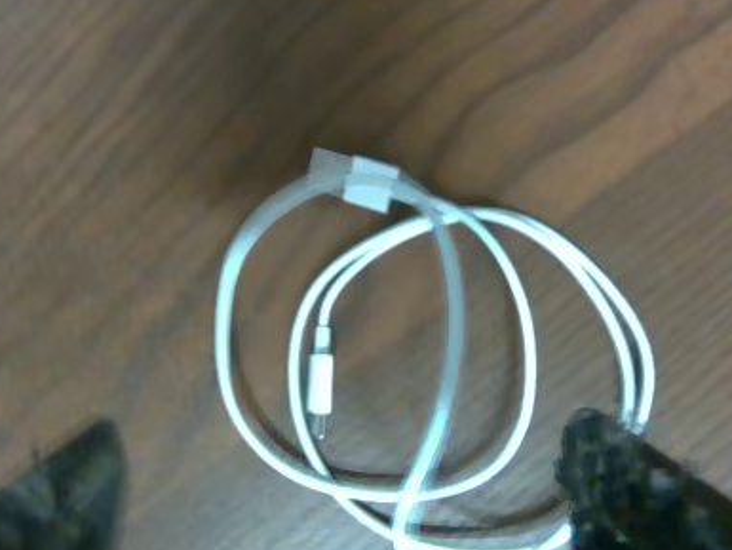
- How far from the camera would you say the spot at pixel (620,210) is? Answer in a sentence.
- It's roughly 18 centimeters from the lens.
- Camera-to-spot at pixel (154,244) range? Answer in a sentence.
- The camera is 19 centimeters from the spot at pixel (154,244).
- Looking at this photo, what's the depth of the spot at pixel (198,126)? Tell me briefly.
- Roughly 19 centimeters from the viewpoint.
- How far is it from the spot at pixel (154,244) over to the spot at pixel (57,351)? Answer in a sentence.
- It comes to 5 centimeters.
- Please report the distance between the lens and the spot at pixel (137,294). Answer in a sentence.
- It's 19 centimeters away.
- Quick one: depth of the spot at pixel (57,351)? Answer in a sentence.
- That's 19 centimeters.
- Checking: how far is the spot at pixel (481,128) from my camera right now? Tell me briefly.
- Somewhere near 18 centimeters.
